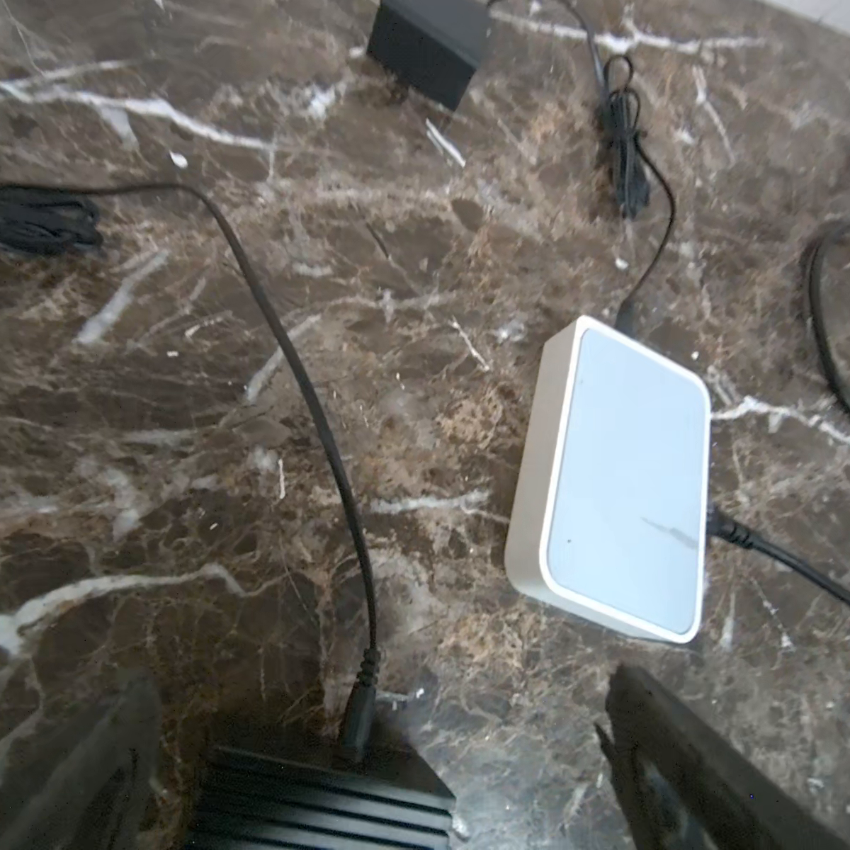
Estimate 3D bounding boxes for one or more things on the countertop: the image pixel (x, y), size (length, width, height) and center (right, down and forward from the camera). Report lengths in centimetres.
- white rectangular box: [607, 528], [10.4, 7.3, 2.2], [7.2, 2.0, 19.7] cm

